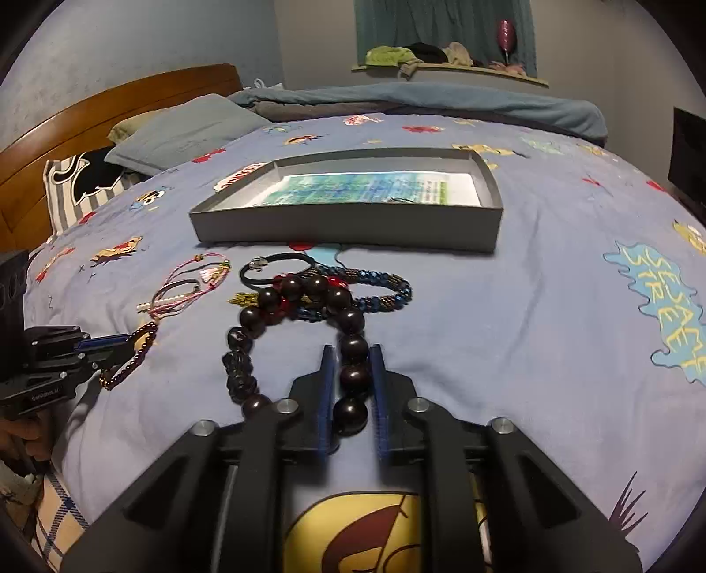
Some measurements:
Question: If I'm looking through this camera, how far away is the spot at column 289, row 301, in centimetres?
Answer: 15.0 cm.

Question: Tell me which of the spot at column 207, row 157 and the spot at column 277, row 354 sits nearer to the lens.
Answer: The spot at column 277, row 354.

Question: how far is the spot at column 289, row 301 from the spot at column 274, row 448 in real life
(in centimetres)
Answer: 9.7 cm.

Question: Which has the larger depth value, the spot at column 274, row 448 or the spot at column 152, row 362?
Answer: The spot at column 152, row 362.

